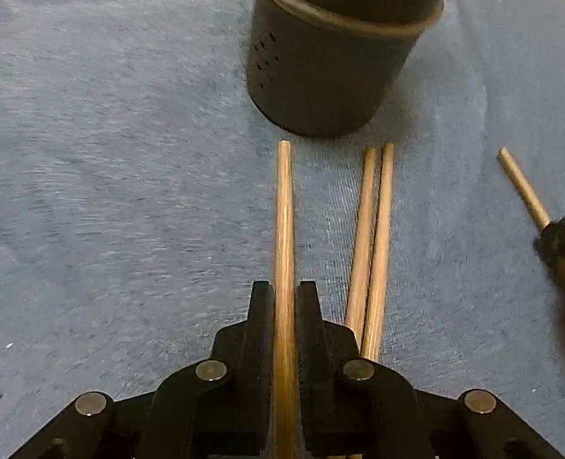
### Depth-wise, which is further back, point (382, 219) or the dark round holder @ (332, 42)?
Point (382, 219)

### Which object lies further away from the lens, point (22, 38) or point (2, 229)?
Point (22, 38)

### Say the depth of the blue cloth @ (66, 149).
0.16 m

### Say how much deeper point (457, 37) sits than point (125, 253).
0.08 m

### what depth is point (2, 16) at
0.18 m

